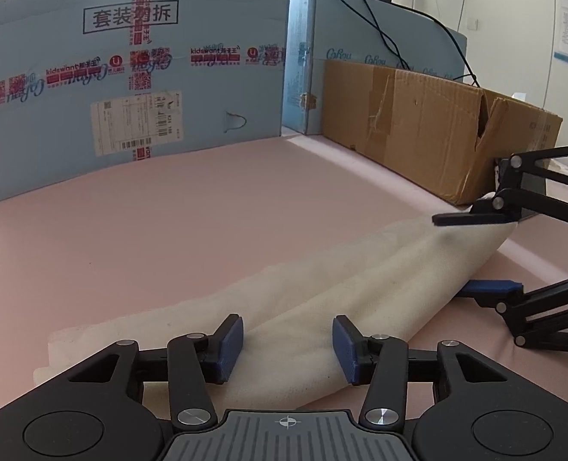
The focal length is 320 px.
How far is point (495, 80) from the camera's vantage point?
1645 mm

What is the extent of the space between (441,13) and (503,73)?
645 mm

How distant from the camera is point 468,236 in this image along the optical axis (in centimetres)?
20.2

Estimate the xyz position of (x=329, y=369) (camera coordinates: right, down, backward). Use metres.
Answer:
(0.021, 0.063, -0.136)

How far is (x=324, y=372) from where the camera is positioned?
13.5cm

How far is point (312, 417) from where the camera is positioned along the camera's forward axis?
2.22 inches

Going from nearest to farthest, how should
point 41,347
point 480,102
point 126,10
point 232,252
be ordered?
1. point 41,347
2. point 232,252
3. point 480,102
4. point 126,10

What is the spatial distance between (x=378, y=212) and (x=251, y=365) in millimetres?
223

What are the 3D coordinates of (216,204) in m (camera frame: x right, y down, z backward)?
(-0.066, -0.025, -0.306)

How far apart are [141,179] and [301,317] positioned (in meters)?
0.285

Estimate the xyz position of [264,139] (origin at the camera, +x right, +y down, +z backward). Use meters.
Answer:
(-0.033, -0.150, -0.515)

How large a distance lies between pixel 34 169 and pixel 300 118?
44.5 cm

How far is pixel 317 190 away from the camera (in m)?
0.350

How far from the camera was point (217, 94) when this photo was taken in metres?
0.437

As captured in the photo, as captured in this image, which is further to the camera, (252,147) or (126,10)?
(252,147)

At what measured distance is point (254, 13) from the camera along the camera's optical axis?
15.78 inches

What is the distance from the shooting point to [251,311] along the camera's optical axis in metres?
0.171

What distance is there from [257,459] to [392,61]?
2.230 ft

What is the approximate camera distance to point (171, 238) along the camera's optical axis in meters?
0.253

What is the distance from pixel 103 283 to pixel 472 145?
1.199 ft

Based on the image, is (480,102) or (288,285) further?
(480,102)

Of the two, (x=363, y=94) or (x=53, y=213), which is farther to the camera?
(x=363, y=94)

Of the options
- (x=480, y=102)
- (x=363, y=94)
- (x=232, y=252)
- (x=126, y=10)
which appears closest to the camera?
(x=232, y=252)
